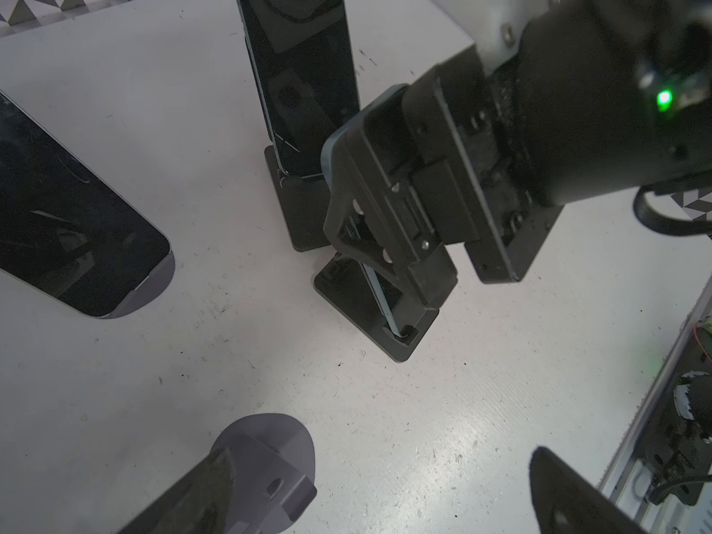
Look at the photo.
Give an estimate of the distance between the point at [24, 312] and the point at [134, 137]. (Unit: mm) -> 174 mm
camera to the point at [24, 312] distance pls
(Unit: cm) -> 24.9 cm
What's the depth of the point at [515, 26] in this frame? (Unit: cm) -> 9.0 cm
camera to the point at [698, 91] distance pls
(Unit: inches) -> 2.5 in
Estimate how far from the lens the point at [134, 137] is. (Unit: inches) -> 12.5 in
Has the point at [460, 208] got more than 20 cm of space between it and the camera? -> no
